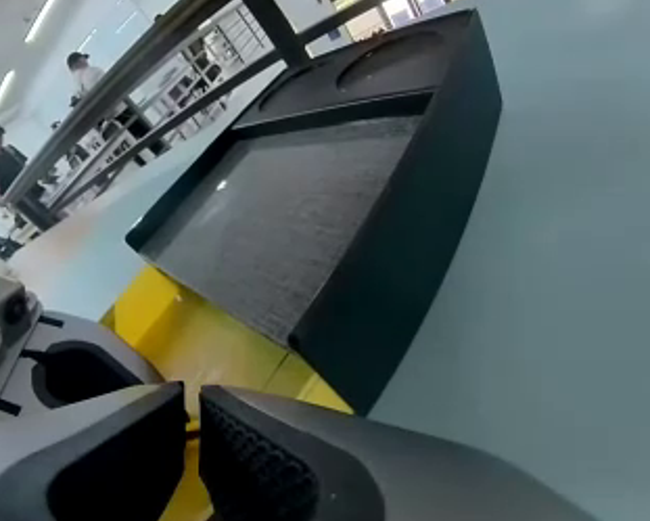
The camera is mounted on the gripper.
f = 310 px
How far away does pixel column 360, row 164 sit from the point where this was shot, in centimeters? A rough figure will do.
The z-distance from the camera to pixel column 360, row 164 is 17 centimeters.
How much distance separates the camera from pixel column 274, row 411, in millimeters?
The distance from the camera to pixel column 274, row 411 is 89 millimeters.
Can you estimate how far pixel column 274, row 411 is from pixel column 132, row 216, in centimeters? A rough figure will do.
Measured point to point, pixel column 132, row 216 and pixel column 274, row 411 are 53 centimeters apart.
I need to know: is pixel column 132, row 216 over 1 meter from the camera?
No
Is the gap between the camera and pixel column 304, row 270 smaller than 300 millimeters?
Yes
